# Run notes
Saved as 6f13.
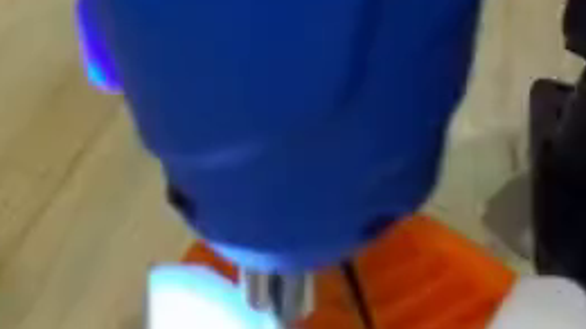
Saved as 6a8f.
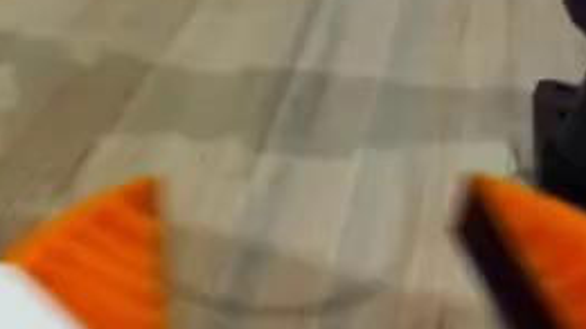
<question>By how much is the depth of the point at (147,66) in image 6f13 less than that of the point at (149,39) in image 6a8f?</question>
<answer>48.7 centimetres</answer>
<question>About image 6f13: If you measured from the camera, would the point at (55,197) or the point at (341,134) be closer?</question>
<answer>The point at (341,134)</answer>
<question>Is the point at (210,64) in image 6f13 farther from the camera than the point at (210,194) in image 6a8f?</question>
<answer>No</answer>
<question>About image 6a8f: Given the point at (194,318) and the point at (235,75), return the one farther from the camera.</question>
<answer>The point at (235,75)</answer>
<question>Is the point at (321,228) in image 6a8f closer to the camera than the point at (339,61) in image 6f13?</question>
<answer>No</answer>
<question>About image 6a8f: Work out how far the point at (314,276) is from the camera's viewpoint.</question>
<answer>About 41.5 centimetres</answer>
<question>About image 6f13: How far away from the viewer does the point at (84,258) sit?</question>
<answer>About 39.2 centimetres</answer>
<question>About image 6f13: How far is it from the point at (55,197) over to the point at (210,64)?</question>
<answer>About 35.9 centimetres</answer>
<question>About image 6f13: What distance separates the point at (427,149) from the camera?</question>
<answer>About 9.5 centimetres</answer>
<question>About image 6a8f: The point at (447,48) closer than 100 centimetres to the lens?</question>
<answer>Yes</answer>
